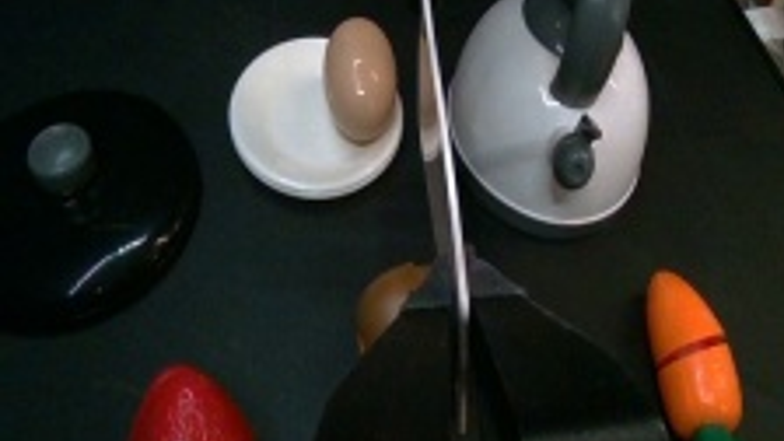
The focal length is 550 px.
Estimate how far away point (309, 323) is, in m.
0.29
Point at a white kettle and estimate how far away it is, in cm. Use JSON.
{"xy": [561, 110], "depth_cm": 30.4}
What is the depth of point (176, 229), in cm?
29.4
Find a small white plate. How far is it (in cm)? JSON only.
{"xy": [281, 134], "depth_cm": 34.1}
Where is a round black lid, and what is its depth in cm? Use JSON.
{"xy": [78, 197], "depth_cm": 28.2}
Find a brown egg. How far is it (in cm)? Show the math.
Position in the image: (362, 75)
Edges: (327, 82), (397, 82)
Size in the image = 397 - 327 = 70 px
True size: about 4.3 cm
Distance = focal length * true size / size in the image = 550 * 4.3 / 70 = 33.8 cm
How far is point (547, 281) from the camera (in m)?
0.33
